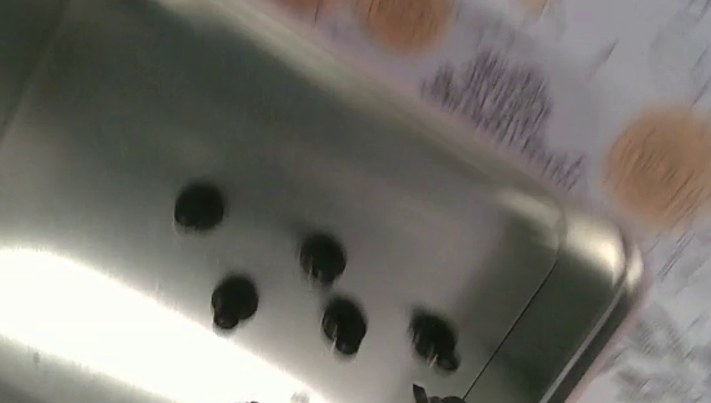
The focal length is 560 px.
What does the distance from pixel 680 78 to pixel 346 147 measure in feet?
0.377

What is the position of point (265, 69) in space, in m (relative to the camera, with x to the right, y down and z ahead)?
(-0.029, -0.042, 0.178)

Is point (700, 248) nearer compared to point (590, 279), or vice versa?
point (590, 279)

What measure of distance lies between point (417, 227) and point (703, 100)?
10.7cm

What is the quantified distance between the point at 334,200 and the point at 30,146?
0.328 feet

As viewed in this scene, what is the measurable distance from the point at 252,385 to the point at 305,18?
0.126 m

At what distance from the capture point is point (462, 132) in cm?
18.9

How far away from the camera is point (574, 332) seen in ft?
0.533

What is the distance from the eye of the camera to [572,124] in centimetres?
19.1

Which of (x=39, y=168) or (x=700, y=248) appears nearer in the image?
(x=39, y=168)

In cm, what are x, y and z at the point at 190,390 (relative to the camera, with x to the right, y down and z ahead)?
(-5.9, 6.7, 19.1)

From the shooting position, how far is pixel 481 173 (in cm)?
18.7

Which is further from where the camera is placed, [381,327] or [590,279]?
[381,327]

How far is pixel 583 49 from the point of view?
7.38 inches

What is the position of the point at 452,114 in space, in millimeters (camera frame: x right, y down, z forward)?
(32, -29, 188)

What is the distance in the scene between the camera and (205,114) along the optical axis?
0.178 meters

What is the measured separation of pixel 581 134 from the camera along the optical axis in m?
0.192

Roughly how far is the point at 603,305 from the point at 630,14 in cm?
9.7

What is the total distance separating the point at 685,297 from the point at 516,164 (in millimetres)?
81

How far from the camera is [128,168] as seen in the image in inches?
7.03

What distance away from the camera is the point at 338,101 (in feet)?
0.593
